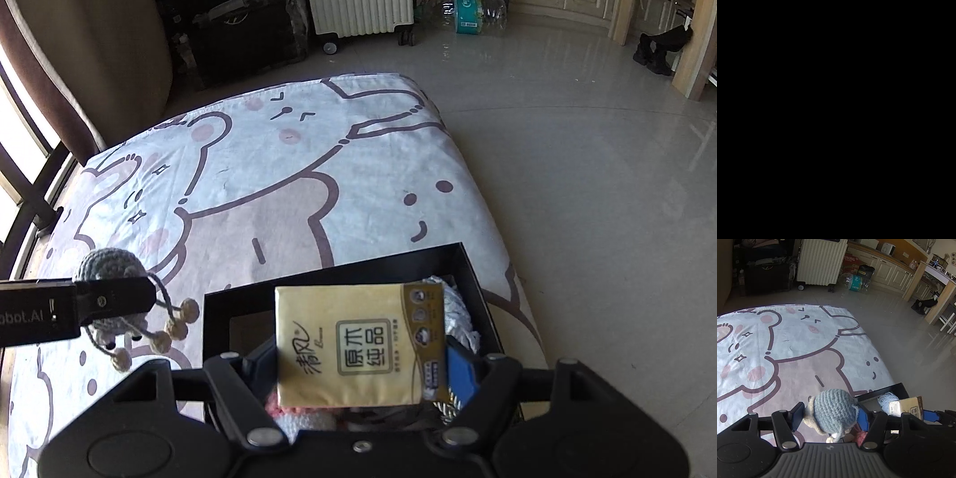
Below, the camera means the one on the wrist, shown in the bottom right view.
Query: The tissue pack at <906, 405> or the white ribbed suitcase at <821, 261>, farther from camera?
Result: white ribbed suitcase
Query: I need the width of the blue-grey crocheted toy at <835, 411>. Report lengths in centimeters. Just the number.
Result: 5.0
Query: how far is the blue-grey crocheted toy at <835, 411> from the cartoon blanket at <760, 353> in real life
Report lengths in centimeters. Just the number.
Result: 30.8
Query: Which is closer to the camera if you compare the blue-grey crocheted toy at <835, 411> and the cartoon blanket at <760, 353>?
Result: blue-grey crocheted toy
